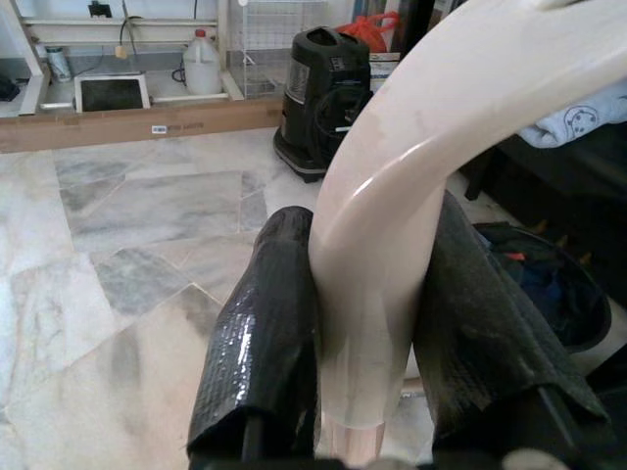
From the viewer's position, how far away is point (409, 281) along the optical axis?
6.6 cm

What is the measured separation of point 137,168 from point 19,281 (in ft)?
1.60

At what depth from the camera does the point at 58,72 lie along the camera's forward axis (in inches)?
63.81

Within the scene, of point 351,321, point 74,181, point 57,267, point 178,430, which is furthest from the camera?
point 74,181

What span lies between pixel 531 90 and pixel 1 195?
140.4 cm

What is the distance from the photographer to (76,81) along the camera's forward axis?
144.8cm

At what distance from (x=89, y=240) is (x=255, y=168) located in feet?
1.79

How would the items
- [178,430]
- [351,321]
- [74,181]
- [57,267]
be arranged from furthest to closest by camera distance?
[74,181], [57,267], [178,430], [351,321]

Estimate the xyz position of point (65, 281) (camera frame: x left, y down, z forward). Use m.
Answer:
(0.587, 0.123, 0.929)

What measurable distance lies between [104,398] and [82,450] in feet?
0.30

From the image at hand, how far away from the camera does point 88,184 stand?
119.3 cm

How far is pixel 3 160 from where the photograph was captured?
1241mm

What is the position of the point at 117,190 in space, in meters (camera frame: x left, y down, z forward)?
(0.592, -0.116, 1.186)

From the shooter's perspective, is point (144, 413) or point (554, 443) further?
point (144, 413)

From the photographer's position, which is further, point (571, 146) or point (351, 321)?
point (571, 146)

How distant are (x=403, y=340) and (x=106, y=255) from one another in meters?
1.07

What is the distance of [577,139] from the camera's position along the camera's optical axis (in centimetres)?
75.9

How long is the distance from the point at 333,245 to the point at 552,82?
0.169 ft

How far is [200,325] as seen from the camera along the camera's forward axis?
2.876 ft

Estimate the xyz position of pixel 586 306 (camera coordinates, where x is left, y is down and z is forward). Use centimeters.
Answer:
(-50.3, 14.4, 73.2)

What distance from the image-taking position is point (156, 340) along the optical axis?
84.2 cm

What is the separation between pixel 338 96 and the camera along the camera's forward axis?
1126 millimetres

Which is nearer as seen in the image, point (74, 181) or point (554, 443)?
point (554, 443)
